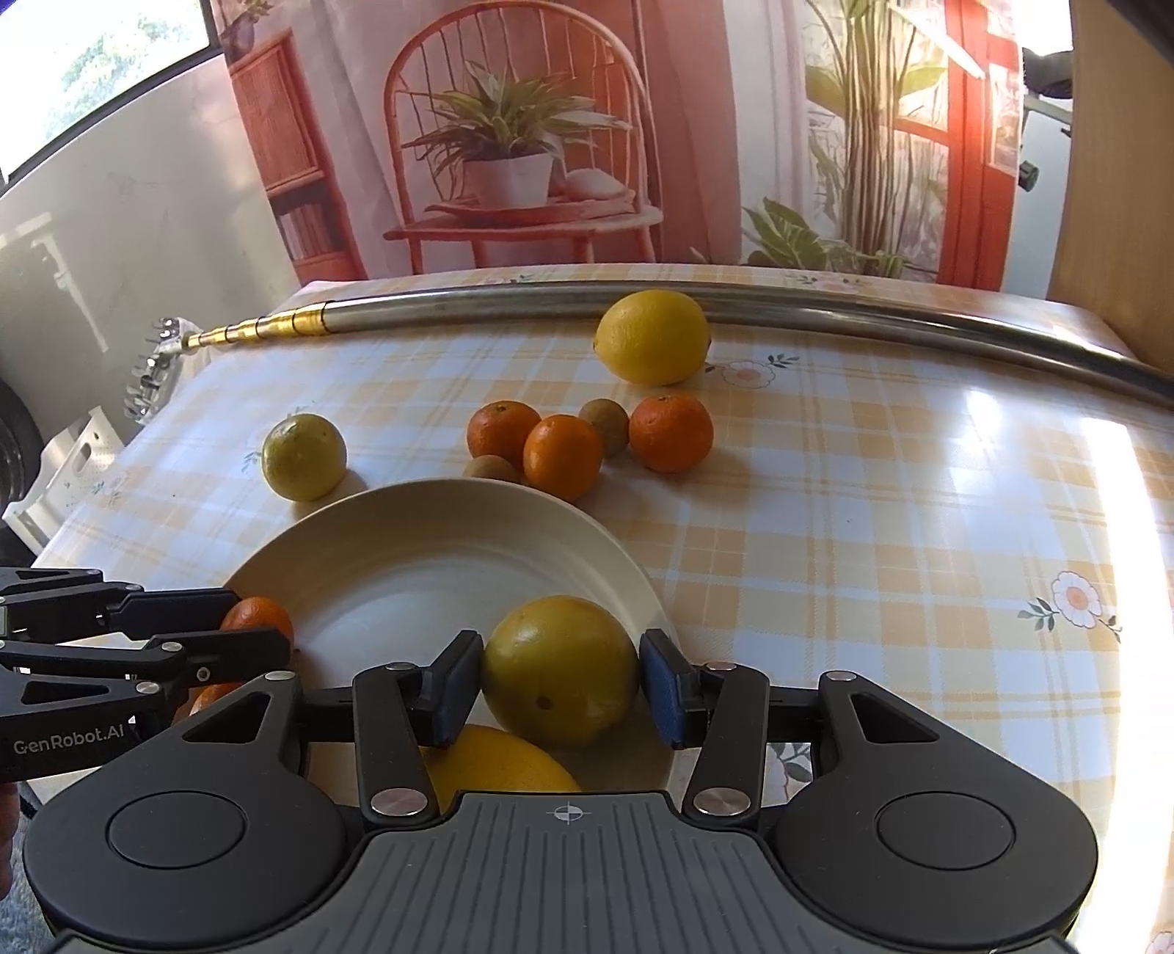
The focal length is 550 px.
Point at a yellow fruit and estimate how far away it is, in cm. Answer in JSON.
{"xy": [560, 664], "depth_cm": 12.5}
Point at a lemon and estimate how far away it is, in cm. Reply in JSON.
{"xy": [654, 336], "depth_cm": 26.9}
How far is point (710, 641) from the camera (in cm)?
18.7
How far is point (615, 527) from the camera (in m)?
0.232
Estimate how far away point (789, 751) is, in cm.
15.2
